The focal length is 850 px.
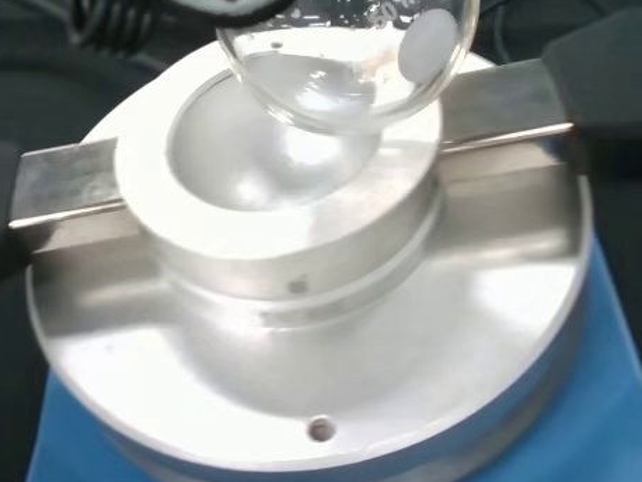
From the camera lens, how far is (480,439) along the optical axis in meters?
0.197

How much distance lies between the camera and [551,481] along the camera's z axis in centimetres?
20.6

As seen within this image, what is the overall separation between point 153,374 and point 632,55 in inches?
5.29

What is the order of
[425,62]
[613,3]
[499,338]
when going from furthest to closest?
[613,3] → [499,338] → [425,62]

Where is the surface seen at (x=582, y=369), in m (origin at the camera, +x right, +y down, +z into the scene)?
(0.066, 0.032, 0.222)

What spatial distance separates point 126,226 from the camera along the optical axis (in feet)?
0.680

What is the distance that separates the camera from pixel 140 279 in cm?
21.7

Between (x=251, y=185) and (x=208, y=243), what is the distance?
2.5 centimetres

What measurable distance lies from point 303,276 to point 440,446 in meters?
0.047

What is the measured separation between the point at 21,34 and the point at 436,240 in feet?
1.017

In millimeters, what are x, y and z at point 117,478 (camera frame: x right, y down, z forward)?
(-53, 61, 222)

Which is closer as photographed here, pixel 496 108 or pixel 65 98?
pixel 496 108

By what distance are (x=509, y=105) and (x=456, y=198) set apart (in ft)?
0.086

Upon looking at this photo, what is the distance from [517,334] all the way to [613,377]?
4.0cm

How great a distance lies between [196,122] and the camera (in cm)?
21.7

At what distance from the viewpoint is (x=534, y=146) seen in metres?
0.200

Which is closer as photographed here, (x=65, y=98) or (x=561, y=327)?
(x=561, y=327)

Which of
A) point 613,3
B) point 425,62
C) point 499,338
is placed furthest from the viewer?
point 613,3

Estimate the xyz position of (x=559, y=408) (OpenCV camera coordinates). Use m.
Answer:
(0.058, 0.041, 0.216)

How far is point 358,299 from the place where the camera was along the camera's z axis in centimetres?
19.9

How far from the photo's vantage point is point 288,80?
170mm

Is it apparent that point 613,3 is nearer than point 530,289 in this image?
No

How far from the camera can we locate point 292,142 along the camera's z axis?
21.3 cm
